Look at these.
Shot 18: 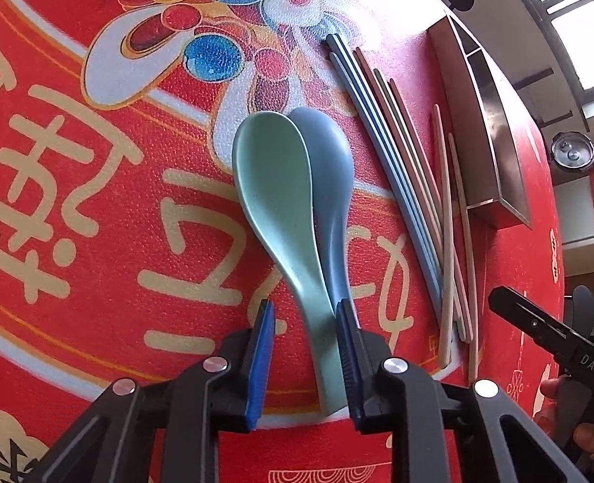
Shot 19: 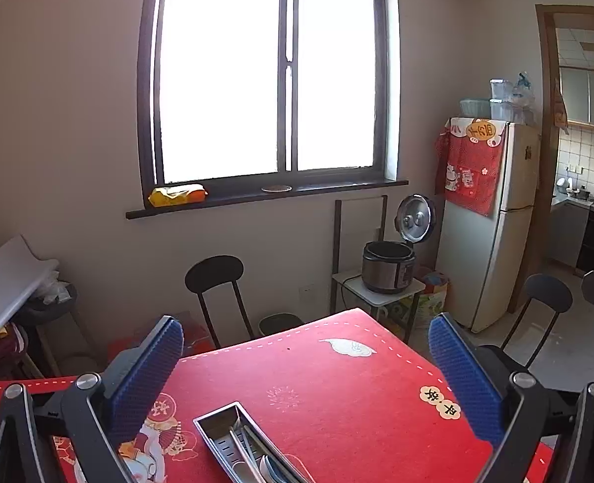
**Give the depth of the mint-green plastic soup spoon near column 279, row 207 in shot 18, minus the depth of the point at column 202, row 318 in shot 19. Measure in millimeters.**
-1314 mm.

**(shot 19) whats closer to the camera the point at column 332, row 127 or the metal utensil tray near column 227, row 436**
The metal utensil tray near column 227, row 436.

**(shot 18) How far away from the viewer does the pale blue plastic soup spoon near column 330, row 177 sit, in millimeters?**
About 146 mm.

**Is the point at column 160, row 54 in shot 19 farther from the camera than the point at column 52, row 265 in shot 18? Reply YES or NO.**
YES.

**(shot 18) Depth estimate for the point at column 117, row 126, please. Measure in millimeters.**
About 112 mm.

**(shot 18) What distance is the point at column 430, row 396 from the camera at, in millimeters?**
About 64 mm.

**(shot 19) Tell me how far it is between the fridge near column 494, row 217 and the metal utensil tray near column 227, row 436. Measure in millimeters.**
About 1715 mm.

